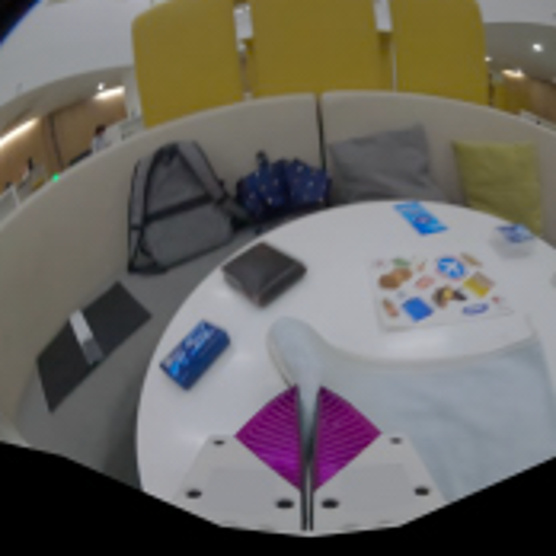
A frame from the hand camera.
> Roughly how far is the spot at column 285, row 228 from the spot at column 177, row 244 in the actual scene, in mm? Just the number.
545
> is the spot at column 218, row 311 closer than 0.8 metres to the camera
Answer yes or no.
yes
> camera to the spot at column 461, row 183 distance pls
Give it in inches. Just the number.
37.8
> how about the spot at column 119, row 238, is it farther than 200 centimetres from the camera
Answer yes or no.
no
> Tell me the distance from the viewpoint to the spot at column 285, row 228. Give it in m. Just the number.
0.571
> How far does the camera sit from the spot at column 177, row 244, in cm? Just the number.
96.0
